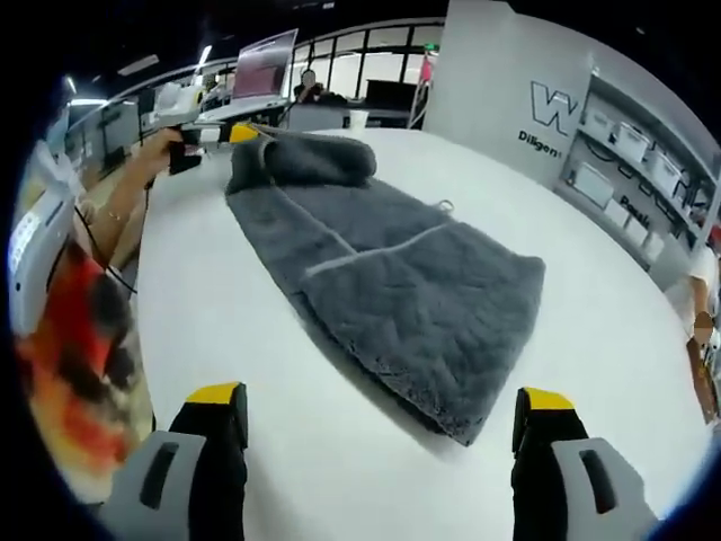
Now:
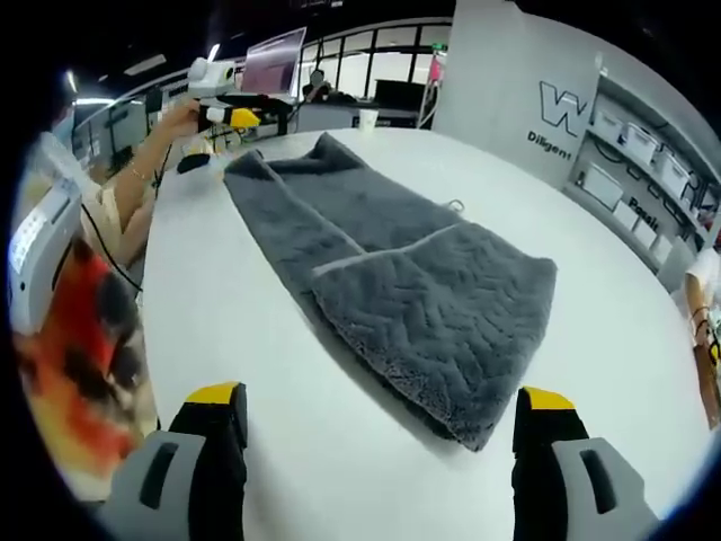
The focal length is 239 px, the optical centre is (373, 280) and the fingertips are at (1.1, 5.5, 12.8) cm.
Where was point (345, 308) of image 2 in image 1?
[336, 307]
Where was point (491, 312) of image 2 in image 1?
[479, 309]
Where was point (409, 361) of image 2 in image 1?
[399, 358]
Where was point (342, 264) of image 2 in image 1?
[333, 264]
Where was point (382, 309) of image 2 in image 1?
[372, 308]
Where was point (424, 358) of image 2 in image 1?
[413, 356]
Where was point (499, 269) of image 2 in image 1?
[488, 267]
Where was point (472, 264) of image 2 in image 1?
[461, 262]
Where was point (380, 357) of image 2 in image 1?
[370, 355]
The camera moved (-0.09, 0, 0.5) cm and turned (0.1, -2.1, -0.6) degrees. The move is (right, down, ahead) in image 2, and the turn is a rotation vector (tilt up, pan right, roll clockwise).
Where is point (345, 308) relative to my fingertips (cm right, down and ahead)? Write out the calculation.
Same point in image 1: (336, 307)
Lens distortion: small
Without the rotation = (336, 307) rotated by (-0.1, 2.1, 0.6) degrees = (345, 307)
Parallax in y = 307 - 308 = -1 px, too small to triangulate
Depth ≈ 15.8 cm
Right of the camera = (x - centre x) × depth / focal length = (345 - 373) × 15.8 / 239 = -1.9 cm
Down from the camera = (y - centre y) × depth / focal length = (308 - 280) × 15.8 / 239 = 1.9 cm
Offset = (right, down, depth) - fingertips = (-1.9, 1.9, 15.8) - (1.1, 5.5, 12.8) = (-3.0, -3.6, 3.0) cm
Between the fingers? no
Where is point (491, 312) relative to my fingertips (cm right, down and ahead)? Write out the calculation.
Same point in image 1: (479, 309)
Lens distortion: small
Without the rotation = (479, 309) rotated by (-0.1, 2.1, 0.6) degrees = (489, 311)
Parallax in x = 489 - 491 = -2 px, too small to triangulate
Depth ≈ 18.6 cm
Right of the camera ≈ 10.2 cm
Down from the camera ≈ 2.8 cm
Offset = (right, down, depth) - fingertips = (10.2, 2.8, 18.6) - (1.1, 5.5, 12.8) = (9.1, -2.7, 5.8) cm
Between the fingers? no
